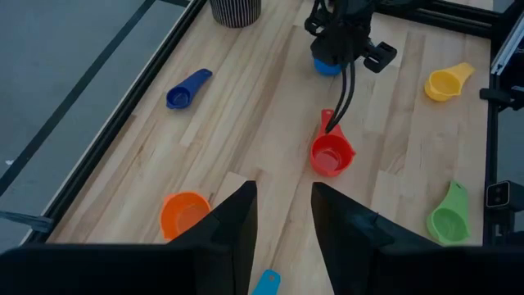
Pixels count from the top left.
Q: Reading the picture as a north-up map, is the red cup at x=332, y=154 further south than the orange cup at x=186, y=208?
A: no
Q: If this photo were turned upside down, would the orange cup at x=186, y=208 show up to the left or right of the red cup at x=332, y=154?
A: right
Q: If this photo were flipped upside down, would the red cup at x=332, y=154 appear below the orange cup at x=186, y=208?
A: yes
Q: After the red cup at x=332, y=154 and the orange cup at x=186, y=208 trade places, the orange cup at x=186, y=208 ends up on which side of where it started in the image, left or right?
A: right
